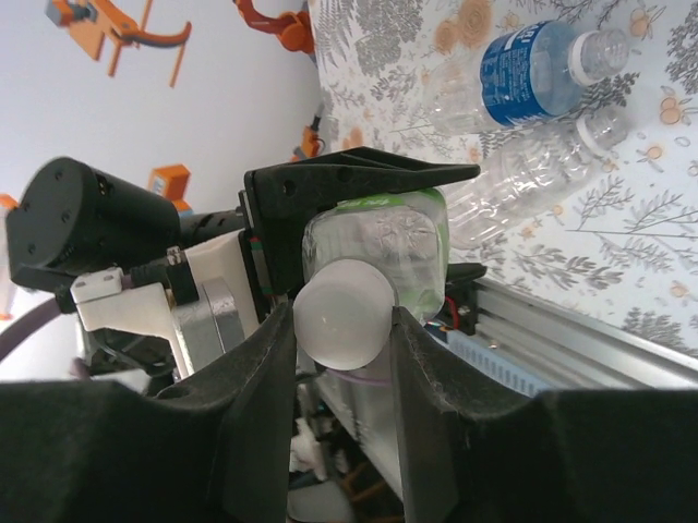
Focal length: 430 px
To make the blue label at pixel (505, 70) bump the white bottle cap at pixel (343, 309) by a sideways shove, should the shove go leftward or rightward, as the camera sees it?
leftward
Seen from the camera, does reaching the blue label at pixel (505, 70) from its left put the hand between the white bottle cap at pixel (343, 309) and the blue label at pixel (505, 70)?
yes
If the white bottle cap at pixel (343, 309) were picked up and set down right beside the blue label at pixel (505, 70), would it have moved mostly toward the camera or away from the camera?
away from the camera
